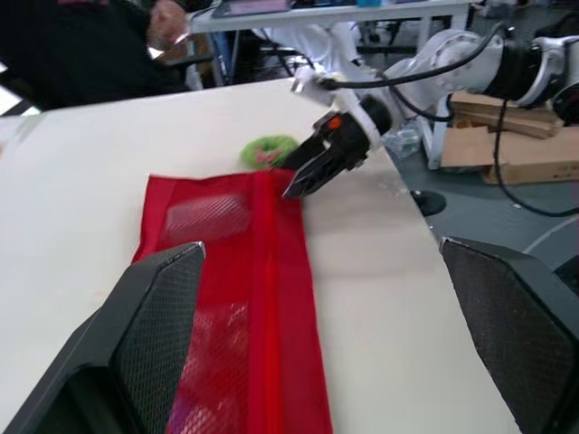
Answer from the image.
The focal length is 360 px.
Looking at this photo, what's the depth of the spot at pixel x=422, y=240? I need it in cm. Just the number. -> 34.0
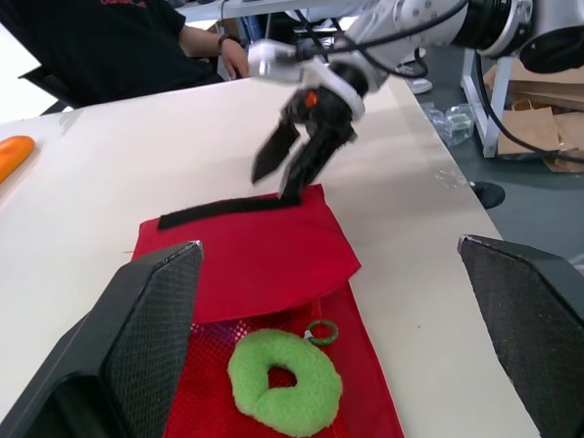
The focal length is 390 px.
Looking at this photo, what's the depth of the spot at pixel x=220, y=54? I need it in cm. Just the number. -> 108.7
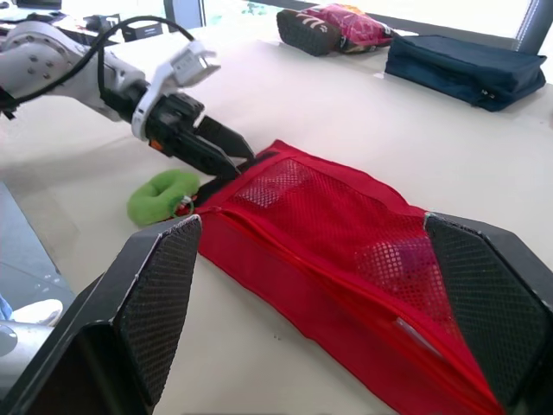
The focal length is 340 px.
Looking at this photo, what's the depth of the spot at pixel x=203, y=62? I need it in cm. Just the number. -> 31.4
